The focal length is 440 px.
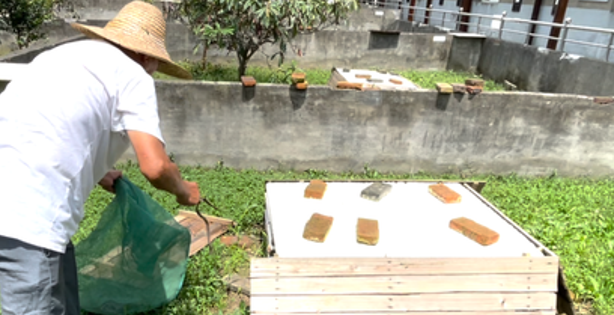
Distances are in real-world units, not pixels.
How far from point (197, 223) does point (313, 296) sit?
1480 millimetres

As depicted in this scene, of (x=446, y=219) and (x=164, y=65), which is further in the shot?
(x=446, y=219)

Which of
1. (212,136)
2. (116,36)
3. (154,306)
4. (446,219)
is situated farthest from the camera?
(212,136)

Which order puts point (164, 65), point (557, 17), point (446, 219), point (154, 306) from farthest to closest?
1. point (557, 17)
2. point (446, 219)
3. point (154, 306)
4. point (164, 65)

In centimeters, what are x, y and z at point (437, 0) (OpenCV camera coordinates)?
(612, -739, 2110)

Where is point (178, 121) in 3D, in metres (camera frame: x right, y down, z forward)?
(-1.28, -0.36, 4.40)

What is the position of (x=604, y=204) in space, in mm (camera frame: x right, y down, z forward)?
(2751, 432, 4185)

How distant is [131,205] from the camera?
2205 mm

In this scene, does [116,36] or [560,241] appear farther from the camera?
[560,241]

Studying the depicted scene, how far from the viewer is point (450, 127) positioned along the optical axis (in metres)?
4.66

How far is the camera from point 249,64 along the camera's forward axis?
9815 millimetres

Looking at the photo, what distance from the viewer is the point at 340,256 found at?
8.33 ft

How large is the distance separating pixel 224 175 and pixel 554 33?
10.1 meters

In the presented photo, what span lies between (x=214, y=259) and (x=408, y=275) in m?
1.35

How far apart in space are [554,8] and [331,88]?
35.1ft

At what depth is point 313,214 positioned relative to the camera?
2.98 meters

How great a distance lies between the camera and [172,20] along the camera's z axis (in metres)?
10.2

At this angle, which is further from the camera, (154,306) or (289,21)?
(289,21)

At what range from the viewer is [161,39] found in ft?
6.47

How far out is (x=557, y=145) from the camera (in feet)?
15.5

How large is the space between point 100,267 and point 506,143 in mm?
4046

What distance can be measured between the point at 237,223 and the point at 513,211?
7.95ft

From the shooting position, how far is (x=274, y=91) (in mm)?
4407
